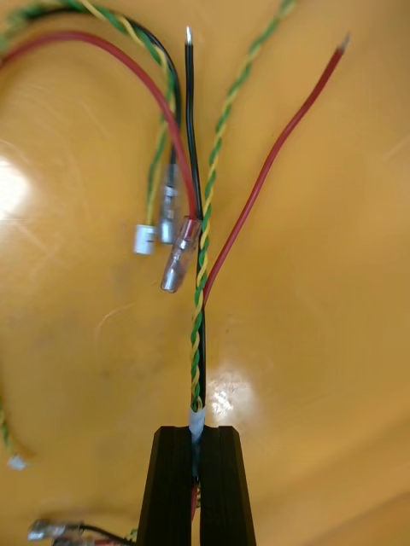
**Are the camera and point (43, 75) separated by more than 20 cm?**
No

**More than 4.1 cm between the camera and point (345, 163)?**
Yes

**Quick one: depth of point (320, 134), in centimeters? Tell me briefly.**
9.1 cm, roughly.

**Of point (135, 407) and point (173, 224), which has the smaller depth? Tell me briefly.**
Pretty sure it's point (173, 224).

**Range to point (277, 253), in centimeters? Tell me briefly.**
Maybe 10.3 cm.

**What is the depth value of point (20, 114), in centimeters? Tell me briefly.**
8.7 cm, roughly.

